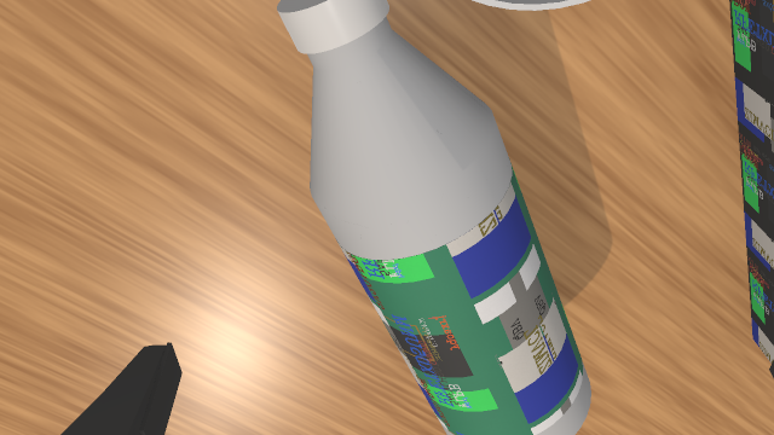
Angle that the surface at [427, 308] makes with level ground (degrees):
19 deg
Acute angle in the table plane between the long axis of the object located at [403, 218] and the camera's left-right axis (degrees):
68 deg
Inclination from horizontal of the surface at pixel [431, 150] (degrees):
36 deg
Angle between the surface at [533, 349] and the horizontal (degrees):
30 deg
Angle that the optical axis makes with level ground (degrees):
56 deg
